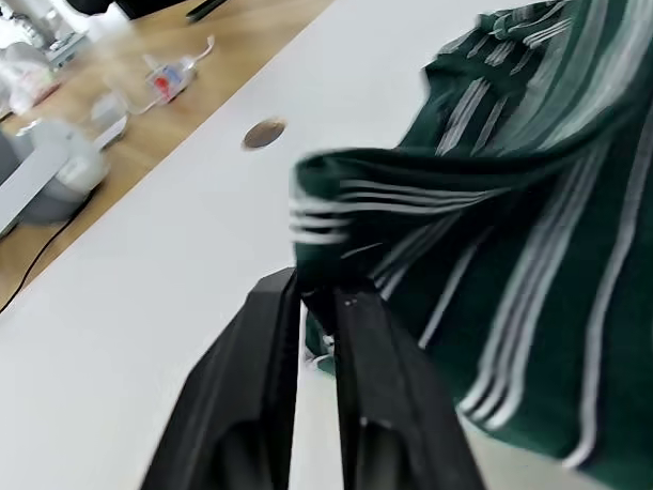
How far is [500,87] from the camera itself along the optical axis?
8.57 inches

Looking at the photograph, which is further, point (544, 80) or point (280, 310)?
point (544, 80)

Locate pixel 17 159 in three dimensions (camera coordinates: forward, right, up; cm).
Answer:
(33.1, -31.5, 8.7)

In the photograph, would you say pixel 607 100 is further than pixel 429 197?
Yes

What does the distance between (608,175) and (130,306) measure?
29.6 cm

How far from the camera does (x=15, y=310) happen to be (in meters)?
0.308

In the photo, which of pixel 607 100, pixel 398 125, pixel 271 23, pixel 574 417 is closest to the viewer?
pixel 574 417

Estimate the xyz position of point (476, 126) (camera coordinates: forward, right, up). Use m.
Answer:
(0.206, 0.093, 0.073)

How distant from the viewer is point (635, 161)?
0.145 metres

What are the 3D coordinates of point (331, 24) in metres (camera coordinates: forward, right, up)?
(0.433, 0.007, 0.284)

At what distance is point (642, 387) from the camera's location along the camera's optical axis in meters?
0.104

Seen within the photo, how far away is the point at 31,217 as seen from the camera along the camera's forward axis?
34.2cm

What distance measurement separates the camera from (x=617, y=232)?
5.07 inches

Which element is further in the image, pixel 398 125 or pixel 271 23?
pixel 271 23

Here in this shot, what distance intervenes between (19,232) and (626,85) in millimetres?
617

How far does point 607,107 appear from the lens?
0.538 ft

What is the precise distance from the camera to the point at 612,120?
0.522 feet

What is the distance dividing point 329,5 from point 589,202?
49.3 cm

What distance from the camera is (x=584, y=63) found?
0.194 metres

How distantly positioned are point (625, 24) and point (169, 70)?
0.532 m

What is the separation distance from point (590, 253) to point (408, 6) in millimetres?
358

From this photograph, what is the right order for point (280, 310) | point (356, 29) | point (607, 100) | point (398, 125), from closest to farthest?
point (280, 310) < point (607, 100) < point (398, 125) < point (356, 29)

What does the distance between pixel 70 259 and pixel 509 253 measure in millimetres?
384
